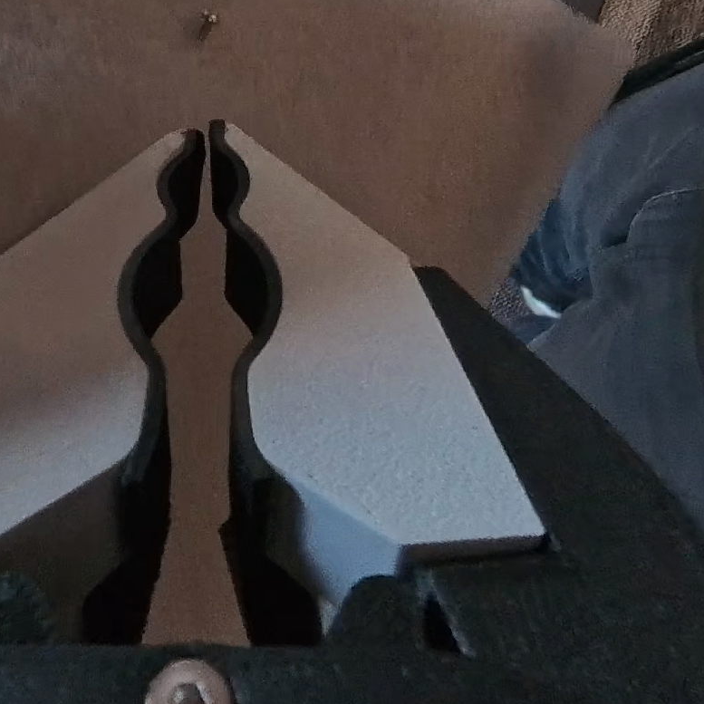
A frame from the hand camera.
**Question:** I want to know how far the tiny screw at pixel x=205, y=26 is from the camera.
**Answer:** 168 mm

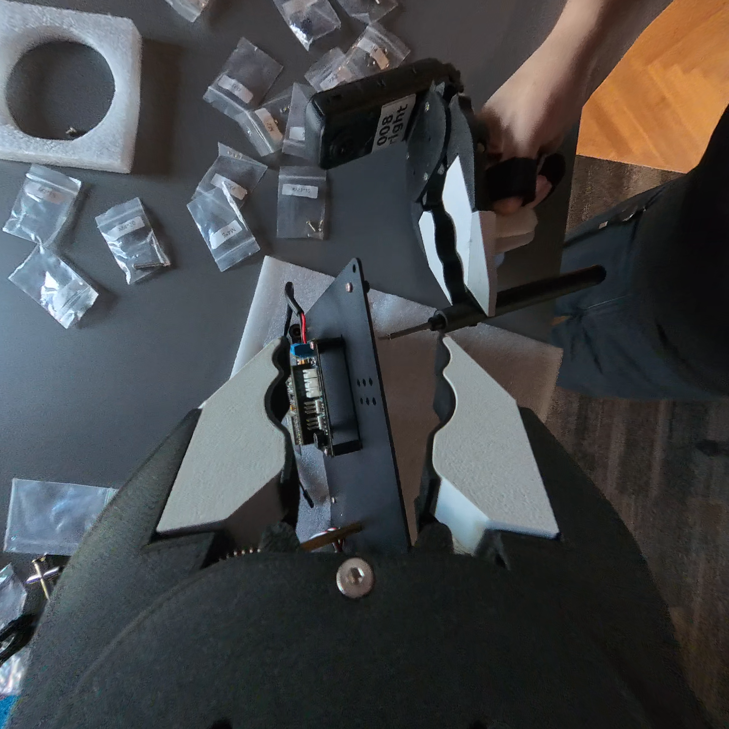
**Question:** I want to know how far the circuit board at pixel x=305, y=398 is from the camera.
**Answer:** 184 mm

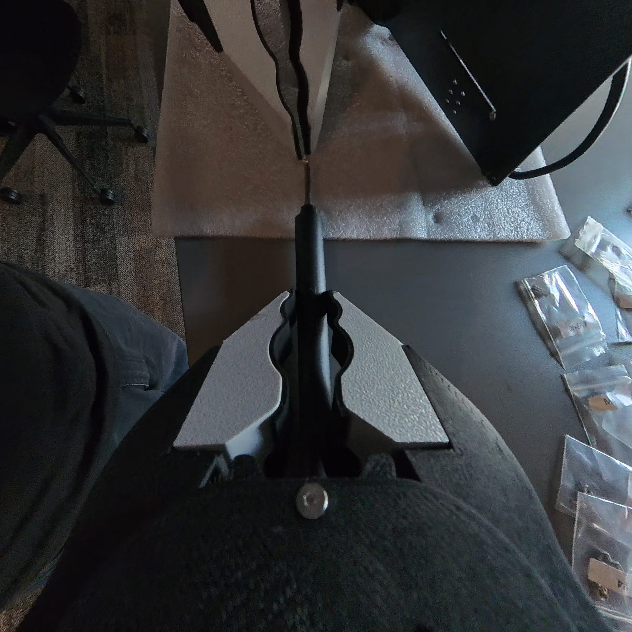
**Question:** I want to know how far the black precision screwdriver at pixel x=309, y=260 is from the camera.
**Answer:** 144 mm

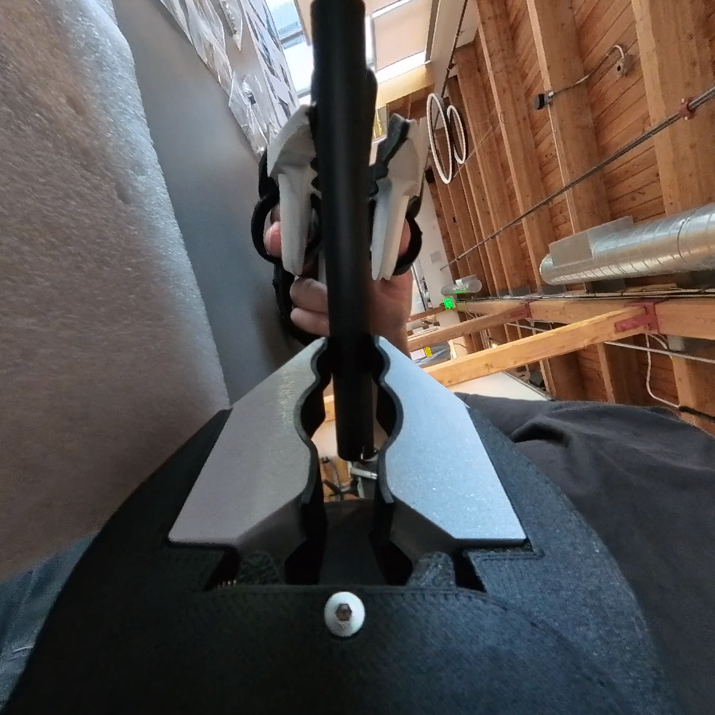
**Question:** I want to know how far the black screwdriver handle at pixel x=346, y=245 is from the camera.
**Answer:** 118 mm

